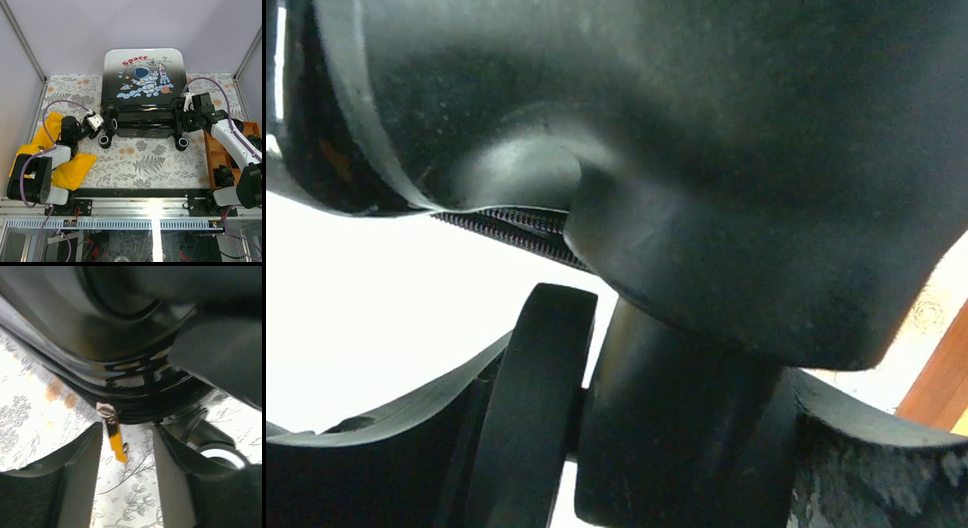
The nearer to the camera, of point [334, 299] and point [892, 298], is point [892, 298].
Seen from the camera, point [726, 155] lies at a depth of 5cm.
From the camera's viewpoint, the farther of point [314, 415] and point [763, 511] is point [314, 415].
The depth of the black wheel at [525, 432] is 8cm.
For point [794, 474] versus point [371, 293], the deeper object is point [371, 293].
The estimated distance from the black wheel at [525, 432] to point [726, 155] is 6cm.
